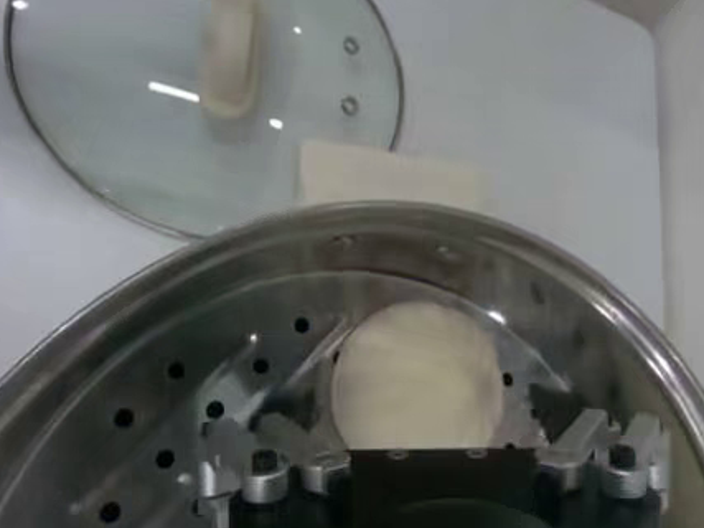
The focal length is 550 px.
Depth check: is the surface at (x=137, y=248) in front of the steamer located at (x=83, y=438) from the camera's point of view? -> no
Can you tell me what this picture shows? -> A gripper reaches into a round metal steamer pot holding a pale, round bun-like item, with a see-through lid lying on the white surface behind it.
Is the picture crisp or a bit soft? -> A bit soft and blurry
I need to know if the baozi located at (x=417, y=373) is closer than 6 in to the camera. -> no
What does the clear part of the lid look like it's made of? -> Glass
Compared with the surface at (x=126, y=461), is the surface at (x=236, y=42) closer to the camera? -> no
